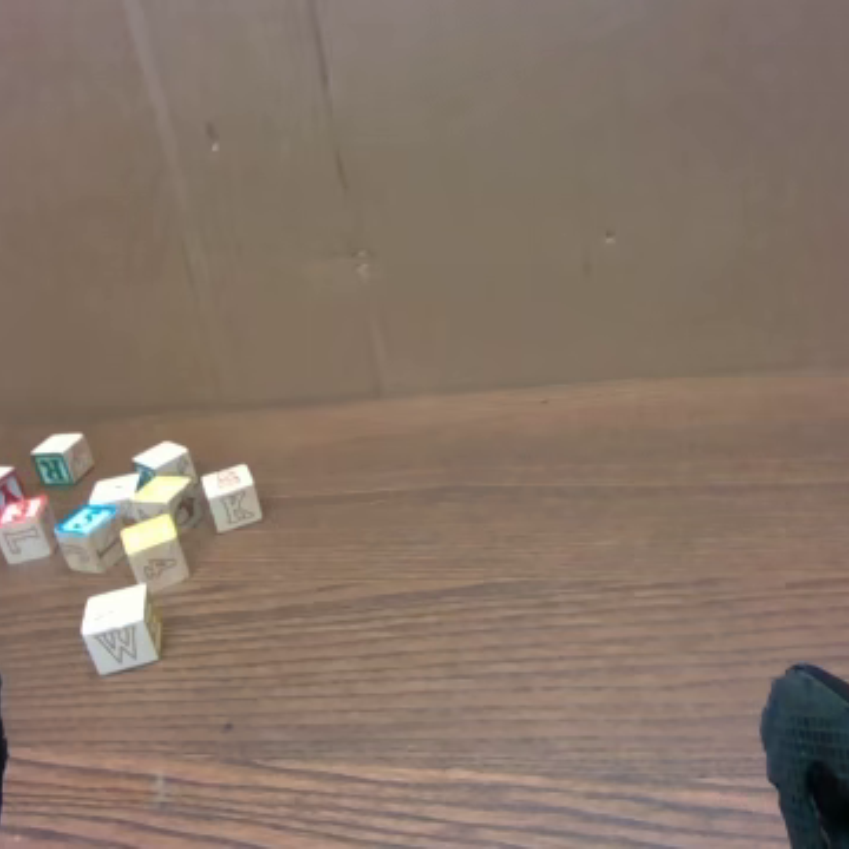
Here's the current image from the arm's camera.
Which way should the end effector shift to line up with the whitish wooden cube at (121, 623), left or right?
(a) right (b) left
(b)
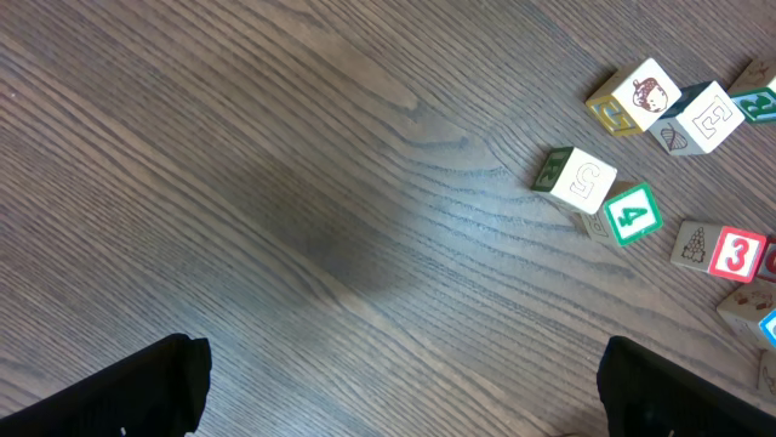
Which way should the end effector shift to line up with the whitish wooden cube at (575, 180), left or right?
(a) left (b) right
(b)
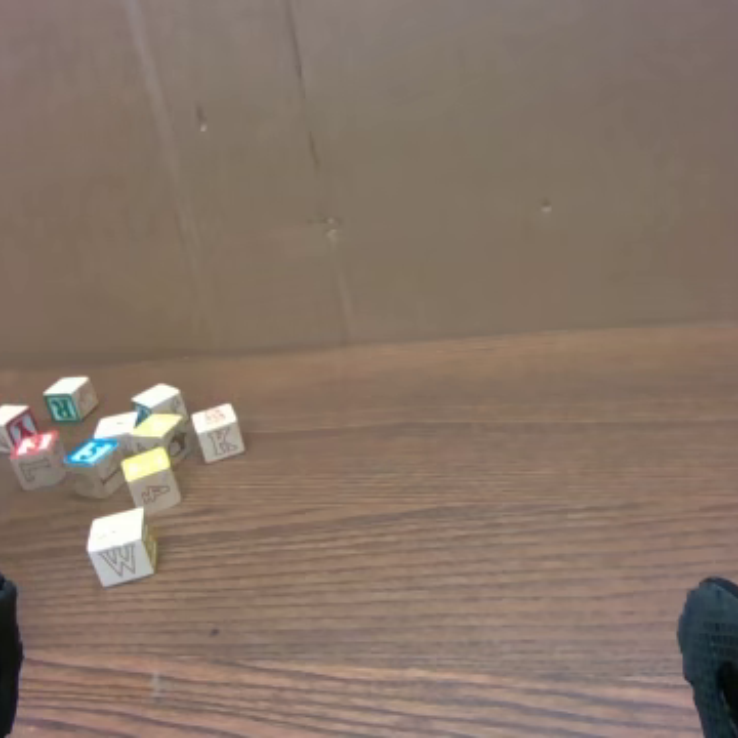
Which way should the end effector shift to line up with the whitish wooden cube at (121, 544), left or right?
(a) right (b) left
(b)
